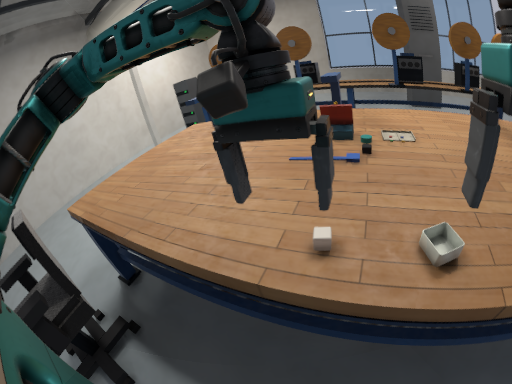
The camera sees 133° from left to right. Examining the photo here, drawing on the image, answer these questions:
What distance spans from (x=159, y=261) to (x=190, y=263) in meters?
0.194

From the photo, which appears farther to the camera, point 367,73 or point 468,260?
point 367,73

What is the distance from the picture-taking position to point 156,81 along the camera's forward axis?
18.979 ft

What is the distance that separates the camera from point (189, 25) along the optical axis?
0.148m

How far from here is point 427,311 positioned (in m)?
0.305

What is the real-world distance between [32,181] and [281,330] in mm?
5340

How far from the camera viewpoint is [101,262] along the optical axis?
1836mm

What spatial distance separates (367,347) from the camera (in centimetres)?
82.8

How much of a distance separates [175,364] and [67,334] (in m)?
0.623

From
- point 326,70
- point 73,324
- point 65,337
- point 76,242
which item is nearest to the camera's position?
point 65,337

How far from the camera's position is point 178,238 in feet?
2.245

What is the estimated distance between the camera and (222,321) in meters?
1.166

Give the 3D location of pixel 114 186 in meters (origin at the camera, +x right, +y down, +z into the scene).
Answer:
(-0.963, -0.037, 1.295)

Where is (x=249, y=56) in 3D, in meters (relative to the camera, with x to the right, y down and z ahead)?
(-0.005, -0.106, 0.151)

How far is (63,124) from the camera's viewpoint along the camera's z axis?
3.518 meters

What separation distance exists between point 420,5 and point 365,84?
9.974 ft

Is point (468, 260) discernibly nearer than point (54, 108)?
No

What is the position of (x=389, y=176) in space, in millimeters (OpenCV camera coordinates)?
(491, -57, 711)

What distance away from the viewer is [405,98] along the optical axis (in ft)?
16.099

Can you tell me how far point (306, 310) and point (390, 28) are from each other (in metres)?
3.676

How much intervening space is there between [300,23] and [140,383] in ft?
28.680

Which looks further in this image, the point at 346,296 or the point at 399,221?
the point at 399,221

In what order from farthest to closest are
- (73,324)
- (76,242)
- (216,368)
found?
(76,242)
(216,368)
(73,324)
